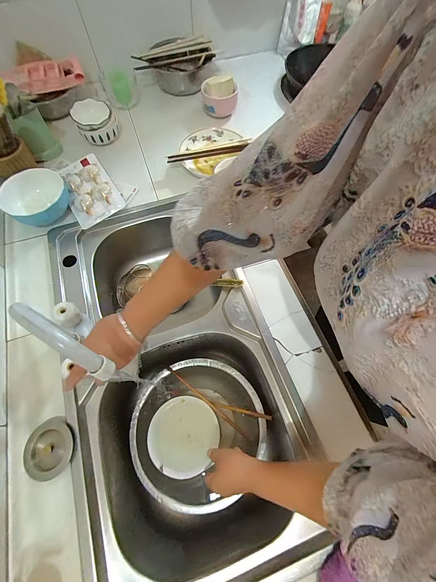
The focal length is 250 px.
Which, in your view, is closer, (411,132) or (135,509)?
(411,132)

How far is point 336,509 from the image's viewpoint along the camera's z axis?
282 millimetres

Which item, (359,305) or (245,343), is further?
(245,343)

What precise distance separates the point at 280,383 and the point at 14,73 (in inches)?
46.98

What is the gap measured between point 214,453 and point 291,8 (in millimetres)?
1281

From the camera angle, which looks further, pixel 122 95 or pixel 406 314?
pixel 122 95

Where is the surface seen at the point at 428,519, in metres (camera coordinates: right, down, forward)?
(0.175, 0.190, 0.212)

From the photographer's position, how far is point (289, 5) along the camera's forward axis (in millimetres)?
813

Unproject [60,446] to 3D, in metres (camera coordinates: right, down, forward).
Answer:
(-0.266, 0.262, 0.431)

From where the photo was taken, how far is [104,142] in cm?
72.4

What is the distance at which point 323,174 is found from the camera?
216mm

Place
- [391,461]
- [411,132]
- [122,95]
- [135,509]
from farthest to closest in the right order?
[122,95], [135,509], [391,461], [411,132]

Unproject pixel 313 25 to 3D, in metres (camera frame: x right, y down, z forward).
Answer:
(0.318, -0.888, 0.851)

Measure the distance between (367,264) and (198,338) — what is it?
40.0 centimetres

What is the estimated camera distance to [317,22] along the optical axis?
2.787ft

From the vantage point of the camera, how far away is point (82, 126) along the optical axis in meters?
0.680

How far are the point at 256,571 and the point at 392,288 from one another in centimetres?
45.2

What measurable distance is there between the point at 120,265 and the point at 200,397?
0.413 meters

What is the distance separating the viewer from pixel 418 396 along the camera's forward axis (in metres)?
0.209

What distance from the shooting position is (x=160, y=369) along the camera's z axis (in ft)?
1.911

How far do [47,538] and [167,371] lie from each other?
309 mm

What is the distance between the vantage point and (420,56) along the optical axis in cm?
14.6

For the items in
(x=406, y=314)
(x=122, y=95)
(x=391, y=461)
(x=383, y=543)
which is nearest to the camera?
(x=406, y=314)
